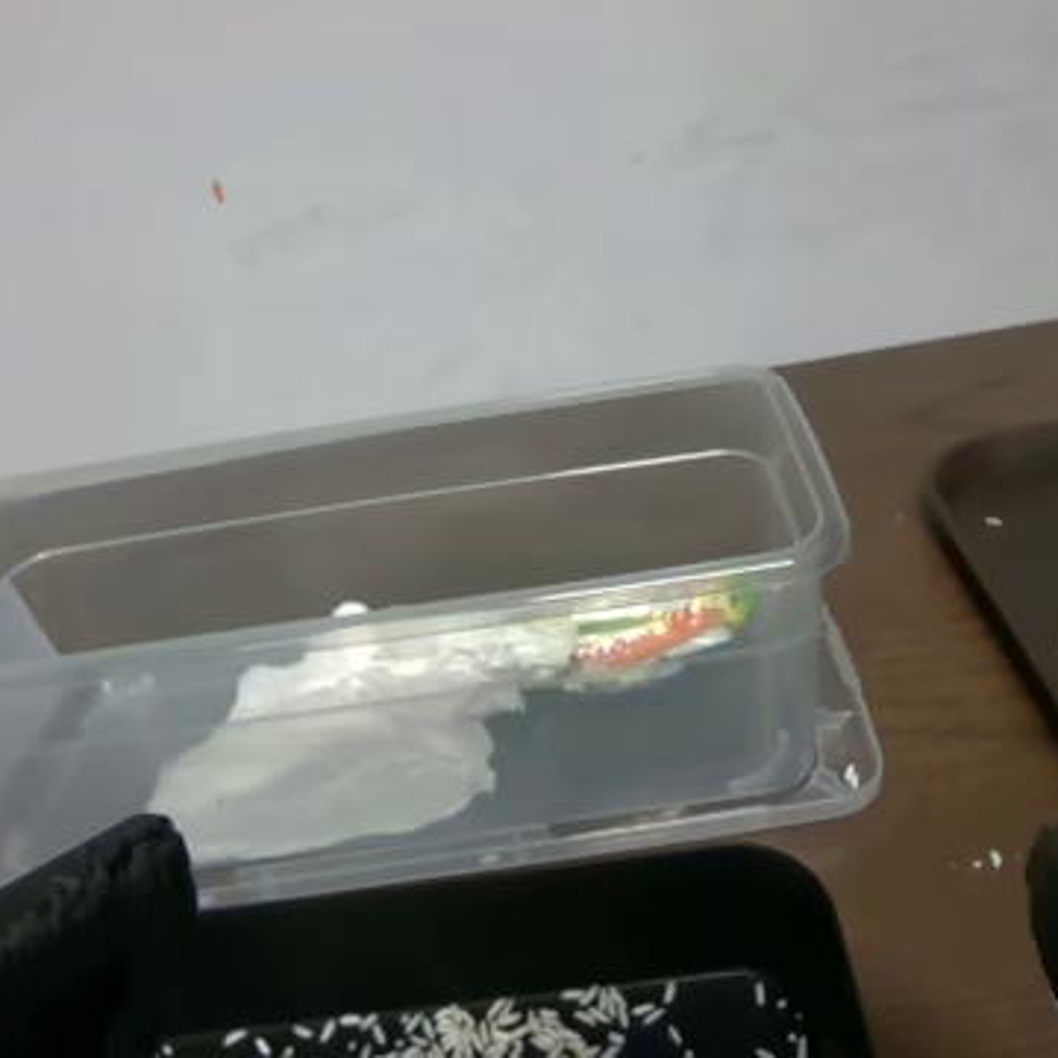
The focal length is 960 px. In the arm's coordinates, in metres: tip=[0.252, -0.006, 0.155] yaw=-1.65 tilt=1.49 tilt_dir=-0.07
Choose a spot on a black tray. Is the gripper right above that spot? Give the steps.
Black tray: at (542, 941)
Where the gripper would land: below the picture
Error right in the picture ≈ -0.040 m
Error up in the picture ≈ 0.102 m
Picture right, in the arm's axes = (cos(yaw), sin(yaw)) = (cos(-1.65), sin(-1.65)) = (-0.079, -0.997)
Picture up, in the arm's axes = (-sin(yaw), cos(yaw)) = (0.997, -0.079)
Move = error right × picture right + error up × picture up = -0.040 × (-0.079, -0.997) + 0.102 × (0.997, -0.079) = (0.105, 0.032) m
Goal = tip + move = (0.252, -0.006) + (0.105, 0.032) = (0.357, 0.026) m
Distance to move = √(0.105² + 0.032²) = 0.110 m
Lined up (within 0.02 m)? 0.110 ≥ 0.02, so no
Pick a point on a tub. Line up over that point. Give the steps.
Tub: at (339, 483)
Where the gripper would land: below the picture
Error right in the picture ≈ -0.124 m
Error up in the picture ≈ 0.280 m
Picture right, in the arm's axes = (cos(yaw), sin(yaw)) = (cos(-1.65), sin(-1.65)) = (-0.079, -0.997)
Picture up, in the arm's axes = (-sin(yaw), cos(yaw)) = (0.997, -0.079)
Move = error right × picture right + error up × picture up = -0.124 × (-0.079, -0.997) + 0.280 × (0.997, -0.079) = (0.289, 0.102) m
Goal = tip + move = (0.252, -0.006) + (0.289, 0.102) = (0.541, 0.096) m
Distance to move = √(0.289² + 0.102²) = 0.306 m
Lined up already (within 0.02 m)? 0.306 ≥ 0.02, so no
